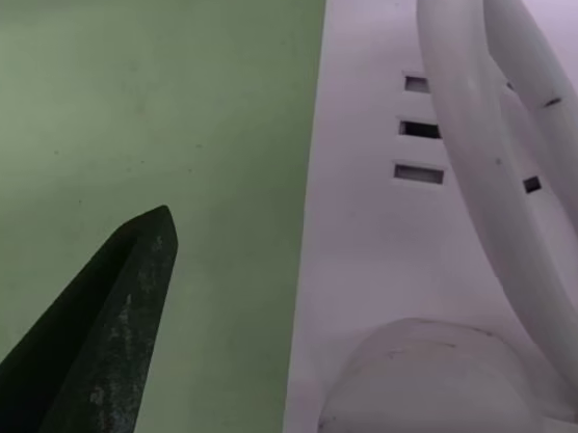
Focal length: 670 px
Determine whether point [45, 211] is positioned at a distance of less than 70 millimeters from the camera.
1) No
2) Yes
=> 1) No
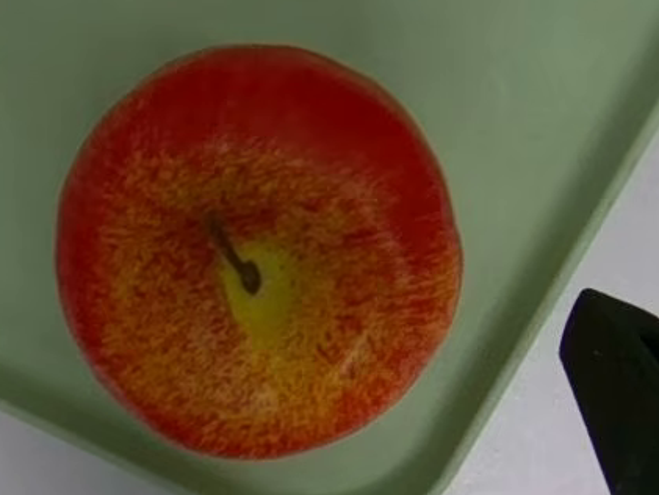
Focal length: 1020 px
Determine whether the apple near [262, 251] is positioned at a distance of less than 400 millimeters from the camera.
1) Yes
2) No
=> 1) Yes
